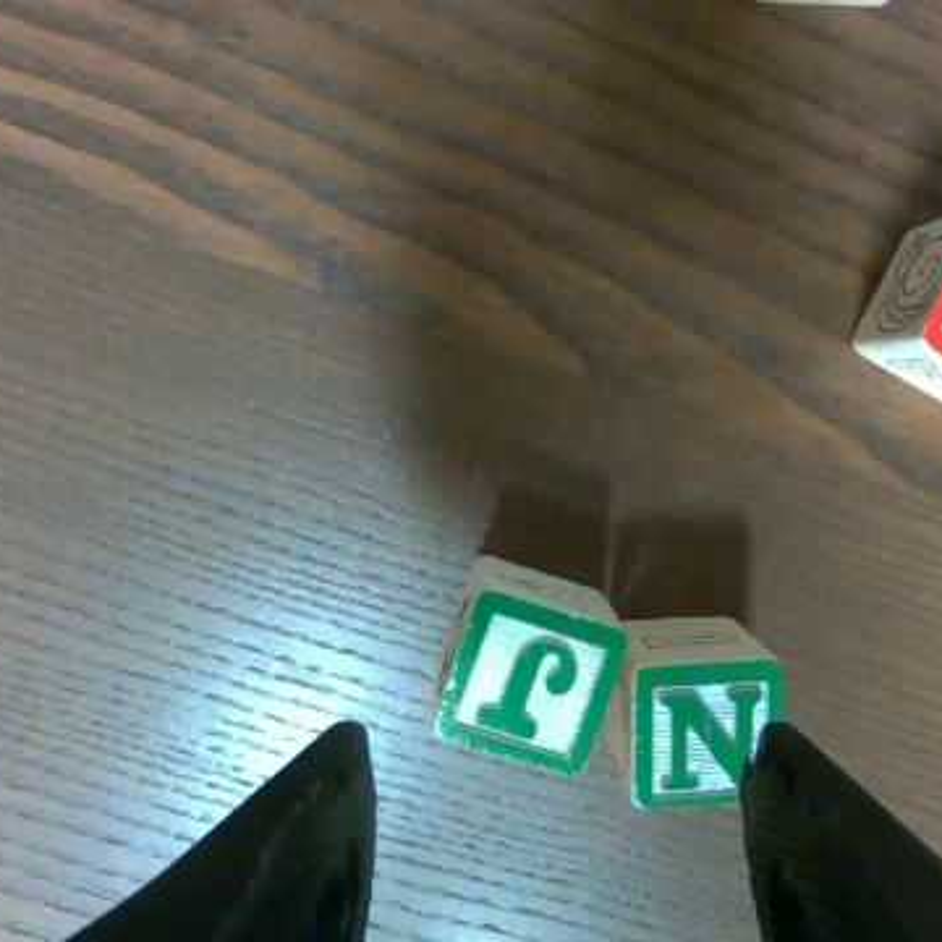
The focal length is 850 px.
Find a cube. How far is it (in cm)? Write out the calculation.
Location: (537, 645)
Endpoints: (504, 756), (559, 579)
Span in pixels = √((559 − 504)² + (756 − 579)²) = 185 px
Physical span ≈ 3.5 cm
Depth = focal length × physical span / span in pixels = 850 × 3.5 / 185 = 16.1 cm
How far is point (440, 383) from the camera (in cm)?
18.0
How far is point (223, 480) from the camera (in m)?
0.178
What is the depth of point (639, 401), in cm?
18.5
